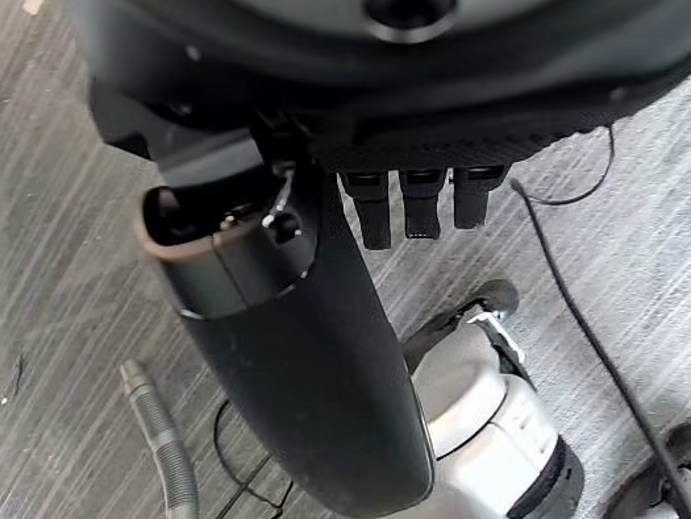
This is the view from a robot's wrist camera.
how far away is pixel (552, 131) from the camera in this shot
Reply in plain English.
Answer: Approximately 61mm.
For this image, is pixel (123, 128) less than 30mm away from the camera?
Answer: Nope
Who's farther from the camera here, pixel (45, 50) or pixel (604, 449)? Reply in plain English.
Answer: Pixel (45, 50), by depth.
